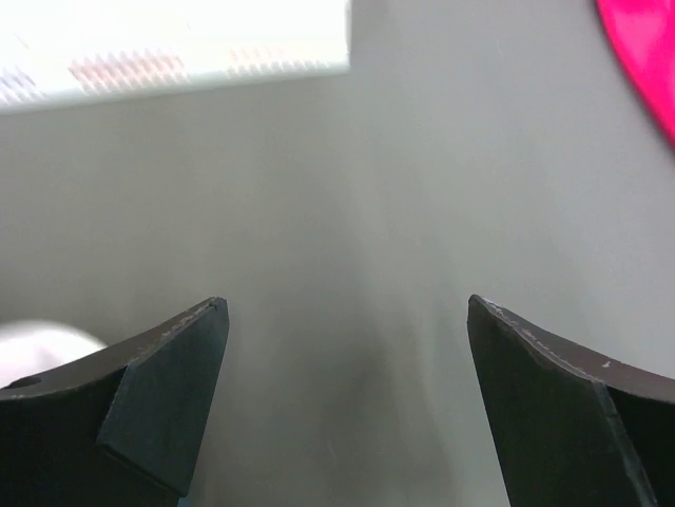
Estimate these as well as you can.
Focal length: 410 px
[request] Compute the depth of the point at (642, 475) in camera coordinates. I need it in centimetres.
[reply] 6.3 centimetres
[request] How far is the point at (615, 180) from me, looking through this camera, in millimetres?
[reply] 211 millimetres
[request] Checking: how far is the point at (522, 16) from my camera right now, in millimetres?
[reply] 261 millimetres
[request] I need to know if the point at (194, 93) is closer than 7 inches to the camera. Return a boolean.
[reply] false
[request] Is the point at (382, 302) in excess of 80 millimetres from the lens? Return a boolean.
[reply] true
